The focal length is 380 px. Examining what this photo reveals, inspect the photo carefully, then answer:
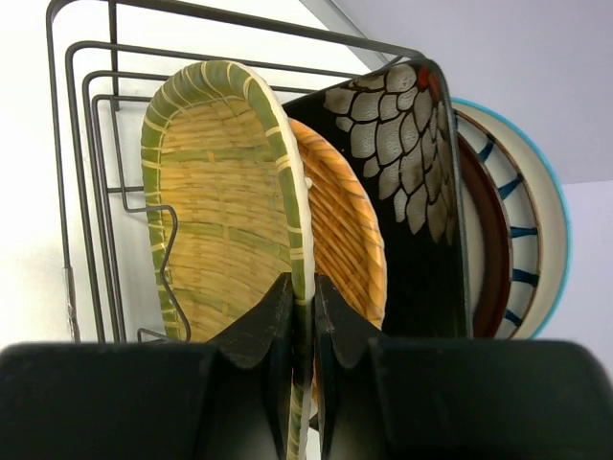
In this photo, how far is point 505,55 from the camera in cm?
35.9

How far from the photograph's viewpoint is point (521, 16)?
1.045 feet

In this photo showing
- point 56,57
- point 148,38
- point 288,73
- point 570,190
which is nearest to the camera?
point 56,57

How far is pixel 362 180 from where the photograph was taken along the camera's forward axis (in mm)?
192

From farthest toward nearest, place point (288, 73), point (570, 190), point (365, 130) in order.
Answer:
point (570, 190) → point (288, 73) → point (365, 130)

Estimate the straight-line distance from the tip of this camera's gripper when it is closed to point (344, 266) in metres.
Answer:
0.042

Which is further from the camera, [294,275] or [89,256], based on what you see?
[89,256]

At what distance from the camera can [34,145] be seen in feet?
0.796

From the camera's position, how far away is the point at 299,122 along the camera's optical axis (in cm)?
19.7

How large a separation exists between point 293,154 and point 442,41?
0.334 m

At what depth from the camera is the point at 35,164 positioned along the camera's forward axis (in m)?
0.243

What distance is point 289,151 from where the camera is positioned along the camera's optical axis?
4.84 inches

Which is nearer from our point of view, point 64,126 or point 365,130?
point 365,130

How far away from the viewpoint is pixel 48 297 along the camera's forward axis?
24.7 centimetres

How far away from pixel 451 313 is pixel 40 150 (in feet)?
0.866

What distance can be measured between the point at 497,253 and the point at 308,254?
0.391 ft

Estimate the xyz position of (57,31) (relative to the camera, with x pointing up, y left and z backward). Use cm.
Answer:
(13.2, 16.4, -24.9)

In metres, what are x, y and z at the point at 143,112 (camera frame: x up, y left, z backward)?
(0.086, 0.118, -0.277)

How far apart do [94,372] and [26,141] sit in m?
0.271

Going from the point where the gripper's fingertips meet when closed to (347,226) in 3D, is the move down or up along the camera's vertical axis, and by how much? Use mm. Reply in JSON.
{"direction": "up", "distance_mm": 22}

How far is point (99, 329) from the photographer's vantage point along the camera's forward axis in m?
0.251

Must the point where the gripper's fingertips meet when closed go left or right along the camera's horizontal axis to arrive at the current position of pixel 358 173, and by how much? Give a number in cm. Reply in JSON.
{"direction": "right", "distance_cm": 2.8}

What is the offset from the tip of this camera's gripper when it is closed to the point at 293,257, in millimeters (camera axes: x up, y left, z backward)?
(12, 3, 27)

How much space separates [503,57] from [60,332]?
0.442 meters

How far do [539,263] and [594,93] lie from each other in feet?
0.826

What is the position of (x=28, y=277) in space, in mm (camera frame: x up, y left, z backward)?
(-32, 178, -241)

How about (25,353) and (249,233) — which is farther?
(249,233)
